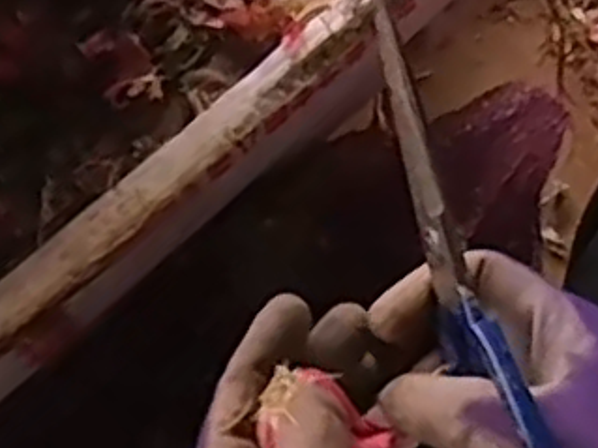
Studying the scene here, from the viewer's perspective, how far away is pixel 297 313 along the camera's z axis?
1.199ft

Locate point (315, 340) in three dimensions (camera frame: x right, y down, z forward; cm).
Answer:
(0.6, 4.1, 37.6)

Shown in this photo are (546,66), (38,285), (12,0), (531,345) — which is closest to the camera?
(531,345)

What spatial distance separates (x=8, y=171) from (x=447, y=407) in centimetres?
23.3

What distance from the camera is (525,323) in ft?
1.153

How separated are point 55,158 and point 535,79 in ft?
1.789

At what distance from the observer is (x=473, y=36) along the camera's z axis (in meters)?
0.916

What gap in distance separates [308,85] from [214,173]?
0.056 metres

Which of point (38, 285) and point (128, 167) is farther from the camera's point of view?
point (128, 167)

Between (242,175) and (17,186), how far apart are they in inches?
3.80

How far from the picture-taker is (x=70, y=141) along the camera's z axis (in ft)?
1.562

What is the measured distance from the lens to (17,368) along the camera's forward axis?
42.9 cm

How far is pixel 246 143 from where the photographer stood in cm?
45.5

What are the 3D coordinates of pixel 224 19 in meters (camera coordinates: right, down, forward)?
(-0.034, -0.094, 0.494)

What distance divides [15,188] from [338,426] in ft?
0.683

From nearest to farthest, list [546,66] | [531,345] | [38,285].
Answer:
[531,345]
[38,285]
[546,66]

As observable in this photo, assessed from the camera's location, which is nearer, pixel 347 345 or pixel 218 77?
pixel 347 345

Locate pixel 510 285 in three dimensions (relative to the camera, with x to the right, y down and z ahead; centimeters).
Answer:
(7.1, 2.1, 35.9)

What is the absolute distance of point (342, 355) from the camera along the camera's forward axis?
376 mm

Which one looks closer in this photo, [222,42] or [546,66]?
[222,42]

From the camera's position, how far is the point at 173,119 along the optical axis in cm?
48.0

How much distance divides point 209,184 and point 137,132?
0.051m

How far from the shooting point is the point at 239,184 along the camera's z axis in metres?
0.462
